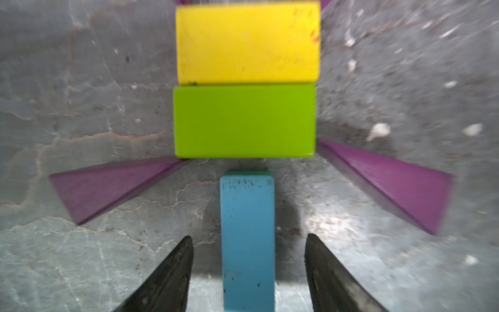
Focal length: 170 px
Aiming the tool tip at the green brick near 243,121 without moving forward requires 3mm left and 64mm up.
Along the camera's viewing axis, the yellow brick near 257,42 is 71mm out.
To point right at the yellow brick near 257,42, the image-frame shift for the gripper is up.
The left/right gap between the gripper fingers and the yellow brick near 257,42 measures 3mm right.
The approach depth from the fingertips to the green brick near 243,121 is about 8mm.
